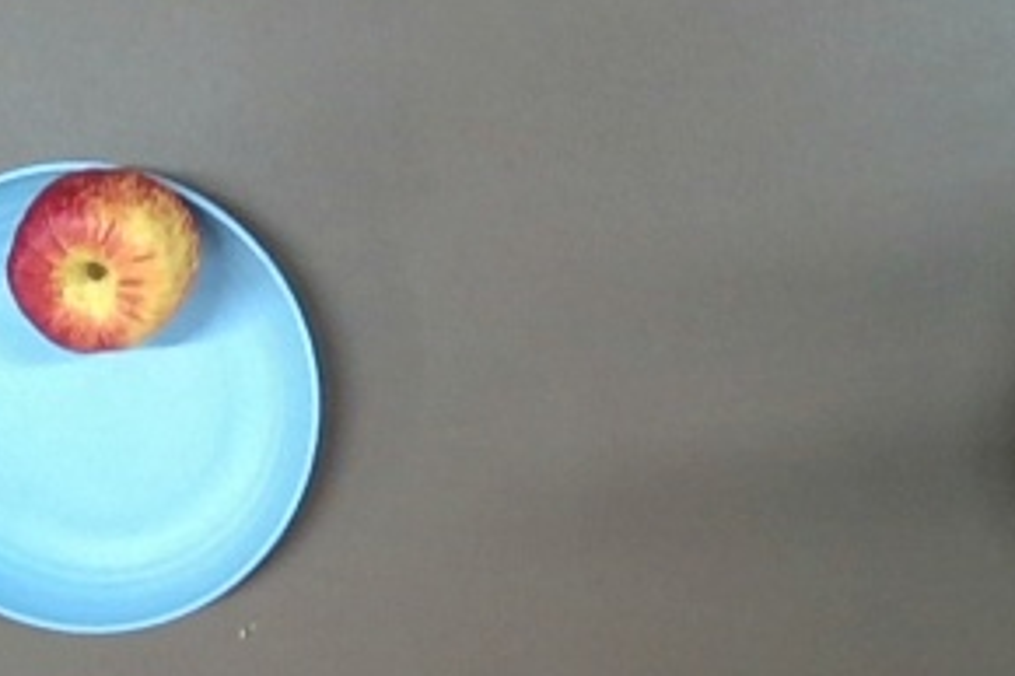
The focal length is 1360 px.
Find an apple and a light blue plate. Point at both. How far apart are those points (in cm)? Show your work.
Apple: at (106, 246), depth ~ 50.8 cm
Light blue plate: at (82, 492), depth ~ 59.1 cm
Gap in the image plane ~ 10.0 cm
Depth gap = 59.1 - 50.8 = 8.3 cm
Distance = sqrt(gap in the image plane**2 + depth gap**2) = sqrt(10.0**2 + 8.3**2) = 13.0 cm
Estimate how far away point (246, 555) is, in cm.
57.6
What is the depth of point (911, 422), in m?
0.578
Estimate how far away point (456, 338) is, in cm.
57.9
